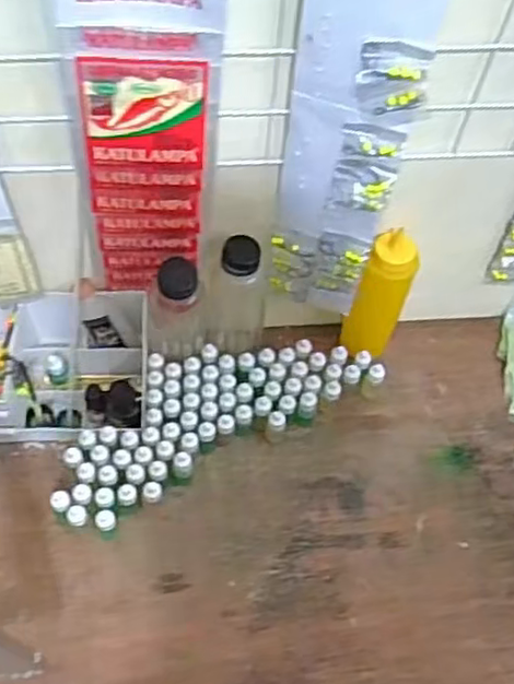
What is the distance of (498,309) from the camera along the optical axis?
2.941 feet

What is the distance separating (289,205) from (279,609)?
408mm

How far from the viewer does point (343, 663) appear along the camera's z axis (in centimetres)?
70.2

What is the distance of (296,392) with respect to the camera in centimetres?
79.9

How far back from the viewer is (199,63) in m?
0.532

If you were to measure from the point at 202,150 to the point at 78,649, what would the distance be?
19.32 inches

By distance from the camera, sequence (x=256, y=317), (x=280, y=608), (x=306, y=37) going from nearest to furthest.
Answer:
(x=306, y=37), (x=280, y=608), (x=256, y=317)

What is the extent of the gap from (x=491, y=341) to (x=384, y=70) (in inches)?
18.46

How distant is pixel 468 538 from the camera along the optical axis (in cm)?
76.9

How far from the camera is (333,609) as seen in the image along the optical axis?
723mm

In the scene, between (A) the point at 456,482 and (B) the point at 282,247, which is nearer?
(B) the point at 282,247

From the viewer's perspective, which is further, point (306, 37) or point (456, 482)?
point (456, 482)

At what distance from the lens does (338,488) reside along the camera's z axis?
79.8 cm

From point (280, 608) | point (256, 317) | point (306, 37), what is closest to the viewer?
point (306, 37)

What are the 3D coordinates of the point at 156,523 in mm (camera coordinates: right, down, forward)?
(-110, 200, 764)

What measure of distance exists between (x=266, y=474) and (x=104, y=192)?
36.6 cm

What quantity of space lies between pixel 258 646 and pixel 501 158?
21.21 inches

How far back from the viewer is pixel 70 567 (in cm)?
73.2

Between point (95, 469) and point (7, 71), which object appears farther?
point (95, 469)

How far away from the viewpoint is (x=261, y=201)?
27.51 inches

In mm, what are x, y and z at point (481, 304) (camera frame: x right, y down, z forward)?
(281, -47, 894)

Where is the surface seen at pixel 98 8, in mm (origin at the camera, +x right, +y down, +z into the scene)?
(-110, -232, 488)

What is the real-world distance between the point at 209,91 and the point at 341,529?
1.540 feet
